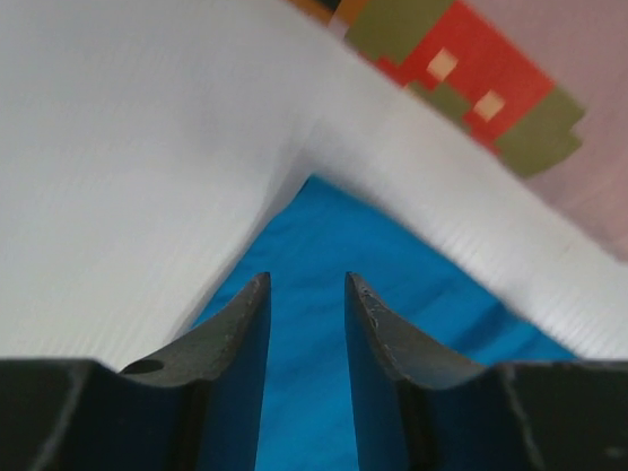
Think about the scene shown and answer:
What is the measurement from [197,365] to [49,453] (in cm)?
4.3

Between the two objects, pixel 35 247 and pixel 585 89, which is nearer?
pixel 585 89

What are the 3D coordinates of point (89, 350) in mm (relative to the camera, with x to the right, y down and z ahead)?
(-109, 56, 212)

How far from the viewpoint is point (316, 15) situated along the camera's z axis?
0.145 meters

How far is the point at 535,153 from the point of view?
0.484 ft

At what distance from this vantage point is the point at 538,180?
156 millimetres

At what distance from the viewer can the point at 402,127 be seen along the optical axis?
17.6cm

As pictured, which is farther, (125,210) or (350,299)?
(125,210)

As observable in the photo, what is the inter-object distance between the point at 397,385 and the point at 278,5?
5.81 inches

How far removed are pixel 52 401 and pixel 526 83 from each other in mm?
147

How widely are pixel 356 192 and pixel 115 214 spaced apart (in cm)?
10.4

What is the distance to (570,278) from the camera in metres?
0.195

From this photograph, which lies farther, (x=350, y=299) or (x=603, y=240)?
(x=603, y=240)

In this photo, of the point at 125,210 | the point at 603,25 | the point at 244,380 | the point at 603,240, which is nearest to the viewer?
the point at 244,380

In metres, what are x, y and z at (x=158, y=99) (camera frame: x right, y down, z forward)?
(-0.062, -0.054, 0.174)

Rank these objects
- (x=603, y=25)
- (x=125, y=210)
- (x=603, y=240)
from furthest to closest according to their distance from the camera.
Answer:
(x=125, y=210) → (x=603, y=240) → (x=603, y=25)

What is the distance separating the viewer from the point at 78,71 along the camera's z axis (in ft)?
0.560

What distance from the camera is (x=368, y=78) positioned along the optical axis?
170 mm

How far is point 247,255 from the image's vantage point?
19.4 centimetres

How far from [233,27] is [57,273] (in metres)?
0.134

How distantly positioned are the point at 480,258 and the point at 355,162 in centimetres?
7.0

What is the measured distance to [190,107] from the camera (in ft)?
0.572

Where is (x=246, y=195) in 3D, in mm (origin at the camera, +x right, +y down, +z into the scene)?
(-28, -17, 186)
